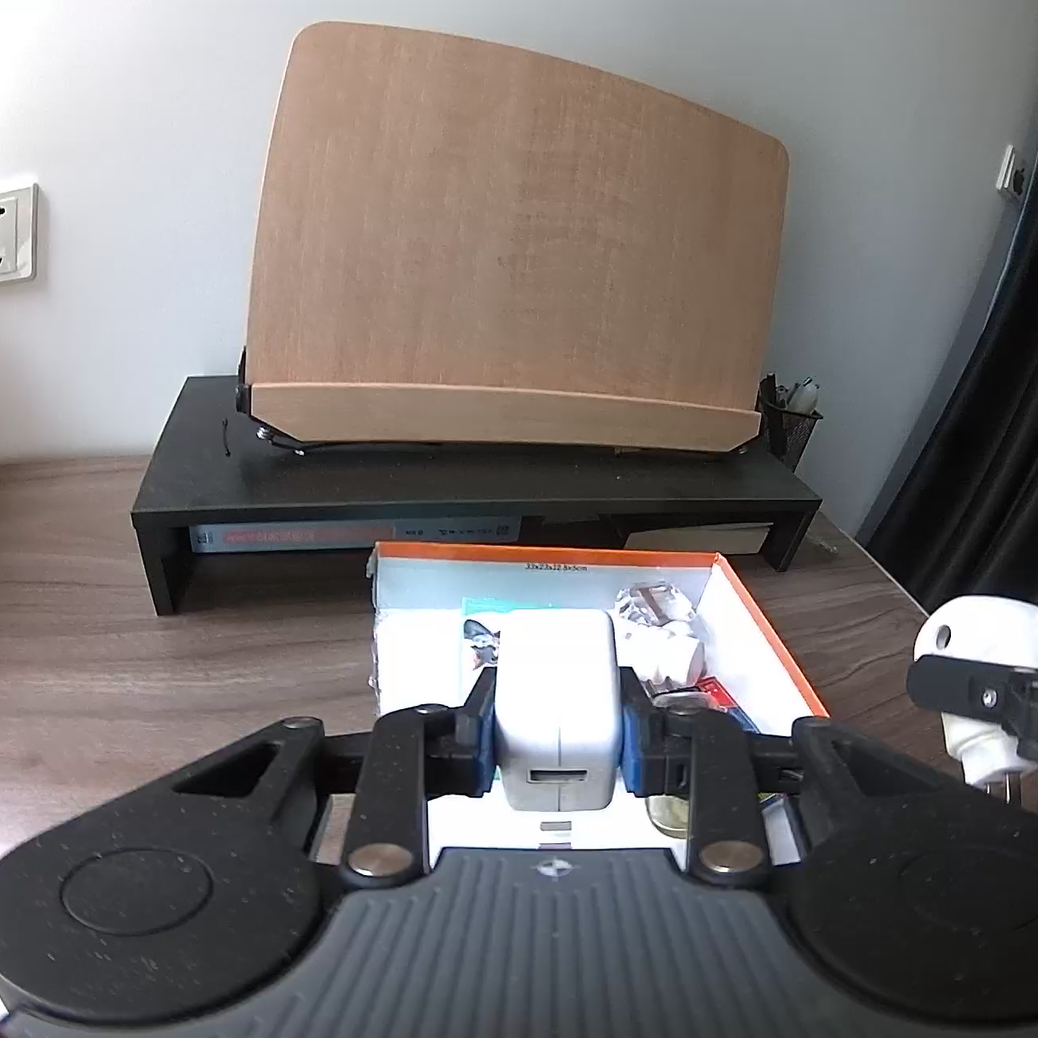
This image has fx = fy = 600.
Q: Length of the white charger (longest side)? Round it.
A: 2 inches
Q: Of the tilted wooden board and the white charger, which lies nearer to the camera?
A: the white charger
Q: How wide is the white charger from the gripper's point of view? Round it.
A: 1 inch
